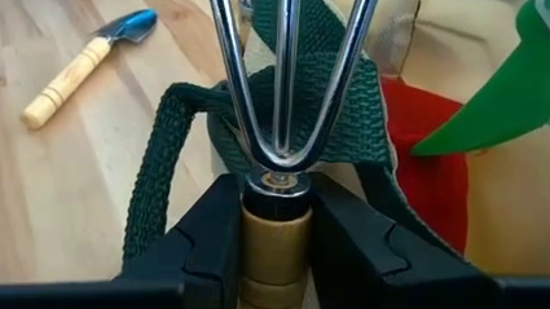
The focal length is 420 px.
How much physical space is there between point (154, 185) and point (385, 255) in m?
0.06

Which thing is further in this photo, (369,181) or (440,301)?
(369,181)

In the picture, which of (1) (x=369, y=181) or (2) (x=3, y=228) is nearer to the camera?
(1) (x=369, y=181)

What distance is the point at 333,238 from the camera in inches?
3.23

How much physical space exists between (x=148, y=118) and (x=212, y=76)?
0.202ft

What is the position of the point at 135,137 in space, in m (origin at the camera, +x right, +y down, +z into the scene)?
(-0.091, -0.011, 0.267)

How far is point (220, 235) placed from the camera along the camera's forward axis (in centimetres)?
7.3

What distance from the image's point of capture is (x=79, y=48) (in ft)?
1.11

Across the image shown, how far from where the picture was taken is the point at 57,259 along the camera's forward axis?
20.8 cm

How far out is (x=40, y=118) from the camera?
266 millimetres

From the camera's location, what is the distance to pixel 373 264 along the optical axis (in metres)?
0.07

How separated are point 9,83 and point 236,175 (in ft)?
0.94

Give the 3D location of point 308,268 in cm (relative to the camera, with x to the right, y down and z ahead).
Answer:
(0.7, 2.5, 9.7)

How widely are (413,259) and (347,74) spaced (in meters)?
0.04

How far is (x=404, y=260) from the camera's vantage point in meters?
0.07

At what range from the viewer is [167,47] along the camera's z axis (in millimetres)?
341

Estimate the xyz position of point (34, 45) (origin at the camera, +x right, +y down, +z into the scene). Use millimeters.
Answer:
(-209, -94, 342)

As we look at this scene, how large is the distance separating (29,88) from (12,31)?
0.325 ft

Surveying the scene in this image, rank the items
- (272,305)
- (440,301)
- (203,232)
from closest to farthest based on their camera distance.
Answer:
(440,301) → (203,232) → (272,305)

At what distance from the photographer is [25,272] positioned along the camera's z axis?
202 millimetres

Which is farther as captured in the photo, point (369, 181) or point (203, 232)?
point (369, 181)

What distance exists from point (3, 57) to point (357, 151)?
34.7 cm

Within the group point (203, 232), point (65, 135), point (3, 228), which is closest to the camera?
point (203, 232)
